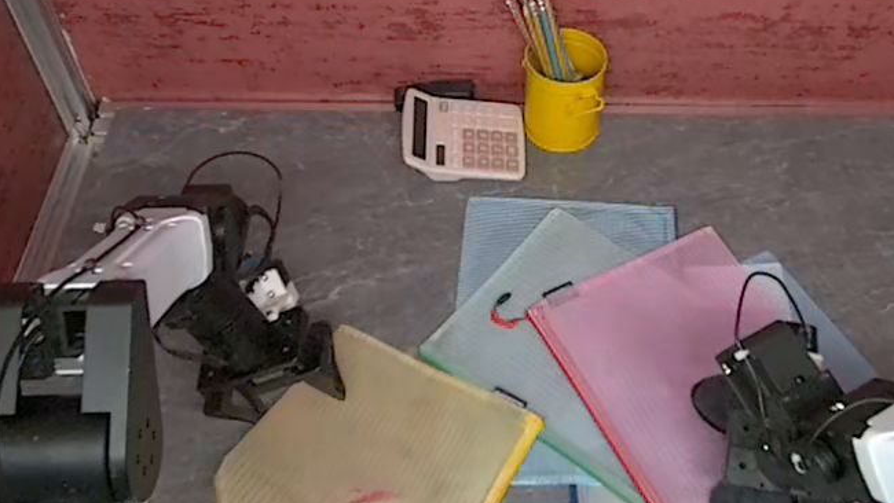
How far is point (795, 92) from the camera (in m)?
1.240
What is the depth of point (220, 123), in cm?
122.4
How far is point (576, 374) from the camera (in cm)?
98.1
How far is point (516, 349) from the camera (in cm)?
101.4
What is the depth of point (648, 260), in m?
1.081
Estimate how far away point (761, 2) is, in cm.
113.0
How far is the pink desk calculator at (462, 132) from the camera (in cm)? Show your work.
Opposite edges: (400, 132), (524, 132)
Physical size ≈ 15.0 cm
Size in the image = 524 − 400 = 124 px
Focal length ≈ 1000 px
Depth = focal length × physical size / size in the image = 1000 × 15.0 / 124 = 121.0 cm
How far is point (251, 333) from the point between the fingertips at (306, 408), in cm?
13.5
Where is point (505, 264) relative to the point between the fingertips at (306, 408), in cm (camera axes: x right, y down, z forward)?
19.1, -13.1, 12.3
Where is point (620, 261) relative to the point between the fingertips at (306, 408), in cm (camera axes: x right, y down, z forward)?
31.6, -13.5, 12.0
